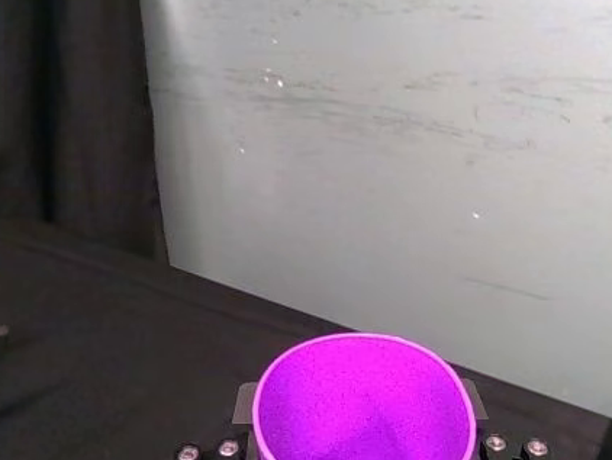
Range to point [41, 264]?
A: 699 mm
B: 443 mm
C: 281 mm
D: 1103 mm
A

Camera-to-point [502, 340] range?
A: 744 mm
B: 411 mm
A

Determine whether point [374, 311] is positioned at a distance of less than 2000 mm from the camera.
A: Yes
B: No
A

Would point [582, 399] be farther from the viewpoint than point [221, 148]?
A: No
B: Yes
A

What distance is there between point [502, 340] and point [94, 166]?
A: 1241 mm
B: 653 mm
B

